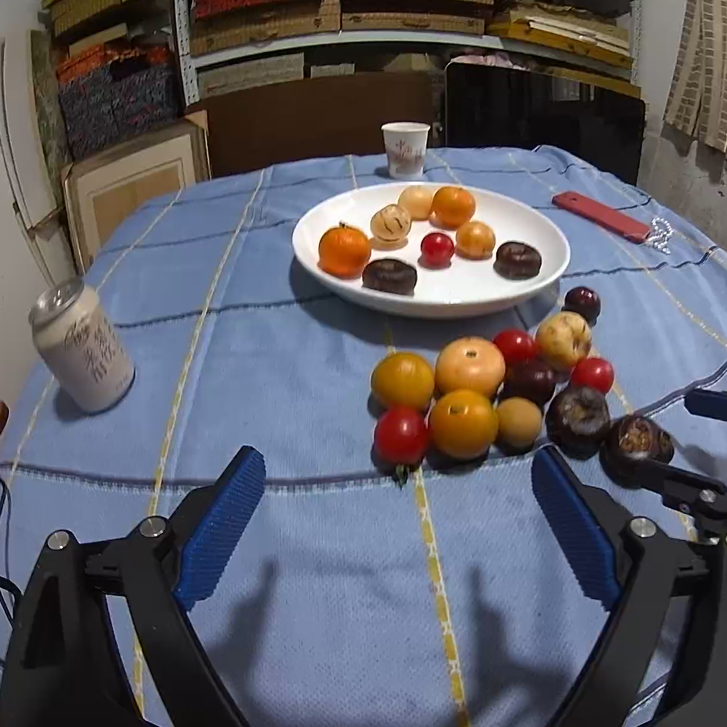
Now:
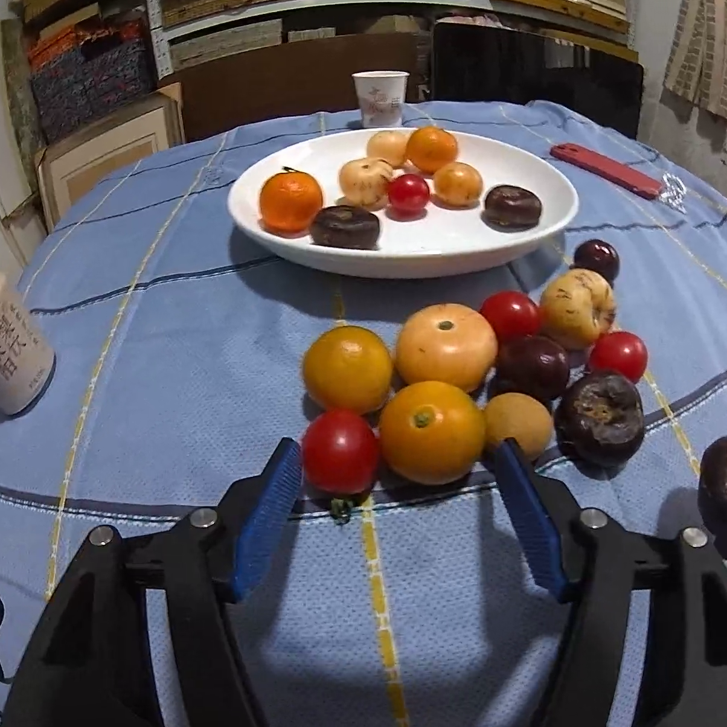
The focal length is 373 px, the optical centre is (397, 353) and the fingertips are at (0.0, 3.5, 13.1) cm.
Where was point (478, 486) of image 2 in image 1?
[493, 461]
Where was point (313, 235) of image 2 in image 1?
[365, 281]
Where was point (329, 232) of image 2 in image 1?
[380, 280]
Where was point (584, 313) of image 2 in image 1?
[566, 344]
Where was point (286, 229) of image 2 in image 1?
[342, 274]
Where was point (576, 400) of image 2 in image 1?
[559, 404]
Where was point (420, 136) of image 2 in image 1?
[444, 195]
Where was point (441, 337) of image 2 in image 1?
[469, 362]
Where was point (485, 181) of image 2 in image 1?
[497, 237]
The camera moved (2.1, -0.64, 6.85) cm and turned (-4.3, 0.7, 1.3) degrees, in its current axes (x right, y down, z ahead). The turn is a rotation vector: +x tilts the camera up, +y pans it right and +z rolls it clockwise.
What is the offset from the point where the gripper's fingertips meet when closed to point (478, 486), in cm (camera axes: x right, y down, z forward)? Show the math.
Match in image 1: (493, 461)
Lens distortion: small
Without the rotation = (493, 461) rotated by (4.3, -0.7, -1.3) degrees = (489, 429)
Parallax in y = 429 − 486 = -57 px
Pixels from centre = 429 − 353 = 76 px
Depth = (focal length × move down − pixels from centre × move ahead) / parallax = (373 × (-0.64) − 76 × 6.85) / (-57) = (-238.72 − 520.6) / (-57) = -759.32 / (-57) = 13.3 cm
Right of the camera ≈ 3.1 cm
Down from the camera ≈ 5.1 cm
Offset = (right, down, depth) − fingertips = (3.1, 5.1, 13.3) − (0.0, 3.5, 13.1) = (3.1, 1.6, 0.2) cm
Would closing now pinch that exact spot? maybe
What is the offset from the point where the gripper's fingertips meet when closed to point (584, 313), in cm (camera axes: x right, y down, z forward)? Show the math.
Match in image 1: (566, 344)
Lens distortion: large, but it has little effect on this depth
Without the rotation = (566, 344) rotated by (4.3, -0.7, -1.3) degrees = (561, 312)
Parallax in x = 561 − 584 = -23 px
Pixels from centre = 561 − 397 = 164 px
Depth = (focal length × move right − pixels from centre × move ahead) / parallax = (373 × 2.1 − 164 × 6.85) / (-23) = (783.3 − 1123.4) / (-23) = -340.1 / (-23) = 14.8 cm
Right of the camera ≈ 8.3 cm
Down from the camera ≈ -1.7 cm
Offset = (right, down, depth) − fingertips = (8.3, -1.7, 14.8) − (0.0, 3.5, 13.1) = (8.3, -5.2, 1.7) cm
Would closing now pinch that exact spot? no
